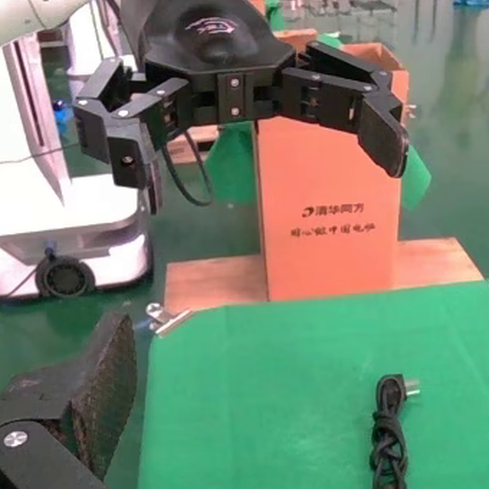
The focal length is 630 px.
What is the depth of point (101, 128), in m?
0.326
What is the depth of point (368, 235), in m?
1.635
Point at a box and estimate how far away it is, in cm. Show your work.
Location: (327, 193)
Edge pixels: (260, 210), (399, 203)
Size in the image = √((399 - 260)² + (210 - 203)²) = 139 px
Physical size ≈ 35.1 cm
Distance = focal length × physical size / size in the image = 630 × 35.1 / 139 = 159.1 cm
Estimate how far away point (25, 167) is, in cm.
181.3
